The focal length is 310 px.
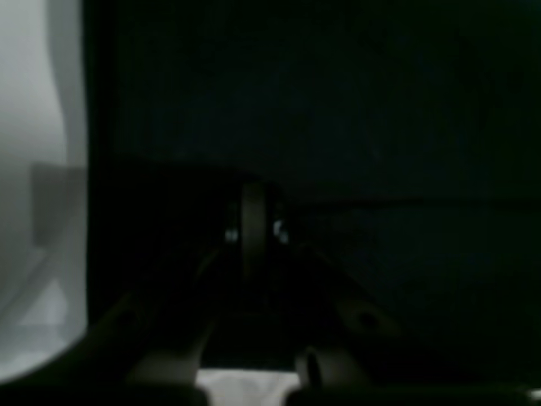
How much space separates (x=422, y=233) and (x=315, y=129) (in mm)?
71

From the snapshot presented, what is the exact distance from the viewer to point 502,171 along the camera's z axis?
0.469 feet

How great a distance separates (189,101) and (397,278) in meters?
0.123

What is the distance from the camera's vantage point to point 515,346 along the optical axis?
0.546 ft

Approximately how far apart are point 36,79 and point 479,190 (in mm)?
182

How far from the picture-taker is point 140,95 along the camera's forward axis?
0.351 feet

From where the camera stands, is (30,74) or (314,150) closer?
(30,74)

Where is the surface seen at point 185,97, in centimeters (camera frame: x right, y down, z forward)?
(-3.2, -4.0, 11.4)

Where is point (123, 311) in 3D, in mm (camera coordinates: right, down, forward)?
(-31, 23, 63)

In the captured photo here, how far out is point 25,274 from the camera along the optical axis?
0.117m

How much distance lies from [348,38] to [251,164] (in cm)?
6.1

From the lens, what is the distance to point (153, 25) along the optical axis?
10.1 cm

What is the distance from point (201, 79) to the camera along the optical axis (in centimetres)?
11.4

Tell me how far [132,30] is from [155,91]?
0.020 meters

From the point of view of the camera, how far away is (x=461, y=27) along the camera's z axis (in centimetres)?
12.4

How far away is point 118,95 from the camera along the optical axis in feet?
0.340

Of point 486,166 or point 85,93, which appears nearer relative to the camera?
point 85,93

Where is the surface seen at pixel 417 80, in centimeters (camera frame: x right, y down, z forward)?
(5.9, -4.9, 12.8)

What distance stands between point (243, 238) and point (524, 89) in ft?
0.439

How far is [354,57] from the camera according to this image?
0.404 feet
